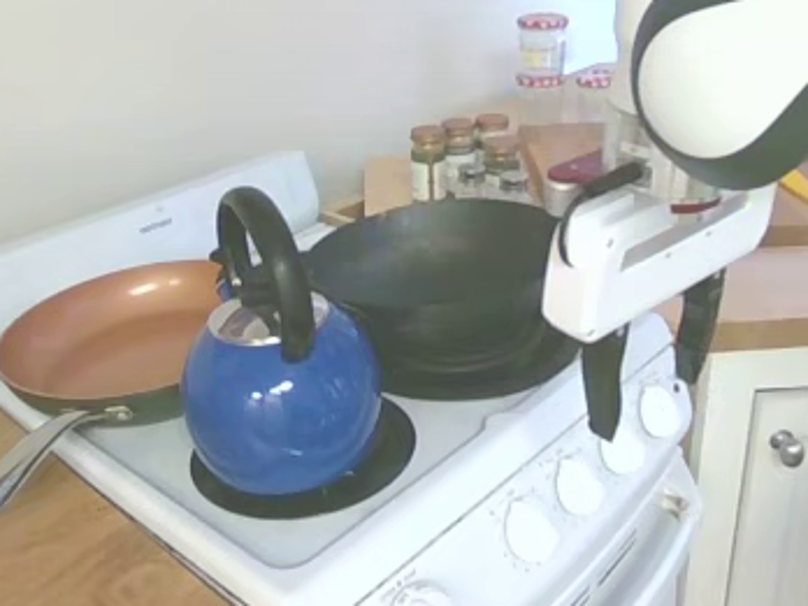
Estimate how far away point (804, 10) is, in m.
0.361
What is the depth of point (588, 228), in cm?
51.8
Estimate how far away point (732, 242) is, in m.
0.607
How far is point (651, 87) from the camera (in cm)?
41.5
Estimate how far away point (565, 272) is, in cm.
53.0
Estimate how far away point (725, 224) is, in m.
0.594
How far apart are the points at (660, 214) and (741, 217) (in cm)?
9.9
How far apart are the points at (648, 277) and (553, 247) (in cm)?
6.8
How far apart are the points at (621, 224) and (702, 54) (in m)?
0.149
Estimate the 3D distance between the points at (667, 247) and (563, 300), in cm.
7.9
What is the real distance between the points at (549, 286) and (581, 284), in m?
0.025
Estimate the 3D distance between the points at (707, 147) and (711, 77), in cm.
3.2
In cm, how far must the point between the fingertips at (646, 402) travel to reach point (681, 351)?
4.7
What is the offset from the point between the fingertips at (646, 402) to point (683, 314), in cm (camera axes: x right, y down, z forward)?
2.7, -6.2, 0.3
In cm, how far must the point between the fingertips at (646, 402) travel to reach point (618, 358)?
8.5
